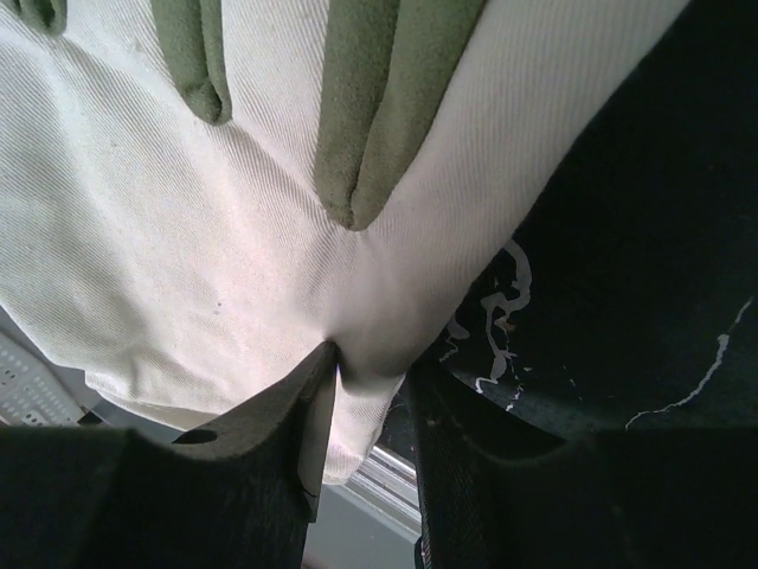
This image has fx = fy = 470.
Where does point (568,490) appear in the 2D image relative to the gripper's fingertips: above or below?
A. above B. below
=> B
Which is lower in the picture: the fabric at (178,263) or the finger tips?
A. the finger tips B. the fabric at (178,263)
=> A
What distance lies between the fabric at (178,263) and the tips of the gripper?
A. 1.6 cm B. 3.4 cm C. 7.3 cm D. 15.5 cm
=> C
